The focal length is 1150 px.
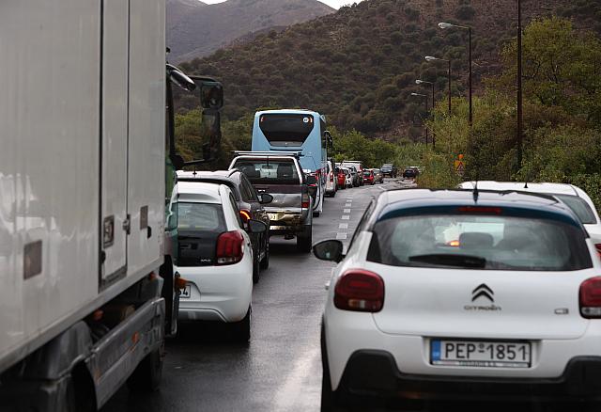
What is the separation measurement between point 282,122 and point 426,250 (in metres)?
38.4

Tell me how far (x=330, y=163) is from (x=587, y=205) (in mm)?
42410

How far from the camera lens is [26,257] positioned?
13.5 ft

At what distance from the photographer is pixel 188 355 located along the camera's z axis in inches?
396

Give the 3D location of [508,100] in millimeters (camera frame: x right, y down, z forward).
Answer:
(9806, -4980, 54438)

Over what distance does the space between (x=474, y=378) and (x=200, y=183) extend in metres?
6.30

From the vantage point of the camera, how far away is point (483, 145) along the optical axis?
48.2m

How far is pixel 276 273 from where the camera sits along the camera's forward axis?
18.0 m

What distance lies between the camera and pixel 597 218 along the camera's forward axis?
1298 cm

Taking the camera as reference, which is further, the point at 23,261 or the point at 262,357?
the point at 262,357

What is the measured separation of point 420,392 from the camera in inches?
238

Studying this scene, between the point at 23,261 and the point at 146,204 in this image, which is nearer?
the point at 23,261

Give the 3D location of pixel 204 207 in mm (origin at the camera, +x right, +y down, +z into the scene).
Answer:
(-942, 14, 11305)

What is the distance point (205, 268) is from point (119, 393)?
2434 mm

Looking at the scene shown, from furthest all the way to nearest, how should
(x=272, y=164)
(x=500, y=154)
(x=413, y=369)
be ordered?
(x=500, y=154)
(x=272, y=164)
(x=413, y=369)

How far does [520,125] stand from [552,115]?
809 cm

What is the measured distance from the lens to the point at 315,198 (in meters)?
33.3

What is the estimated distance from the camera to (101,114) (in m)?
5.45

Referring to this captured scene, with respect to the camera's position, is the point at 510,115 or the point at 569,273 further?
the point at 510,115

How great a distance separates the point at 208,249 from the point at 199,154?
58.3 metres

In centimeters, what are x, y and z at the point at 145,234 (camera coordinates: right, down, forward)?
(-93, 17, 689)

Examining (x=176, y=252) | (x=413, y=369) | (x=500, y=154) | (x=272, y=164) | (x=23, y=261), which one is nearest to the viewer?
(x=23, y=261)

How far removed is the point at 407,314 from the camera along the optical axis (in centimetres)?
612
